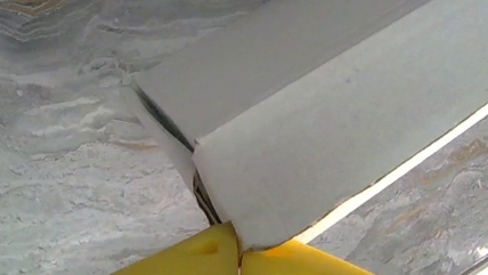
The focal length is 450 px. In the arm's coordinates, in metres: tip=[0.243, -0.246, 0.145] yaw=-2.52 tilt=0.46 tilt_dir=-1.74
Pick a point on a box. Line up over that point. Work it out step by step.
Box: at (297, 111)
Where the gripper would land: (145, 123)
Offset right in the picture ~ 0.021 m
Offset up in the picture ~ 0.026 m
Picture right, in the arm's axes = (cos(yaw), sin(yaw)) = (cos(-2.52), sin(-2.52)) = (-0.813, -0.582)
Picture up, in the arm's axes = (-sin(yaw), cos(yaw)) = (0.582, -0.813)
Move = offset right * picture right + offset up * picture up = 0.021 * (-0.813, -0.582) + 0.026 * (0.582, -0.813) = (-0.002, -0.033) m
Goal = tip + move = (0.243, -0.246) + (-0.002, -0.033) = (0.241, -0.279) m
Length of the move = sqrt((-0.002)**2 + (-0.033)**2) = 0.033 m
Lined up before moving (within 0.02 m)? 0.033 >= 0.02, so no
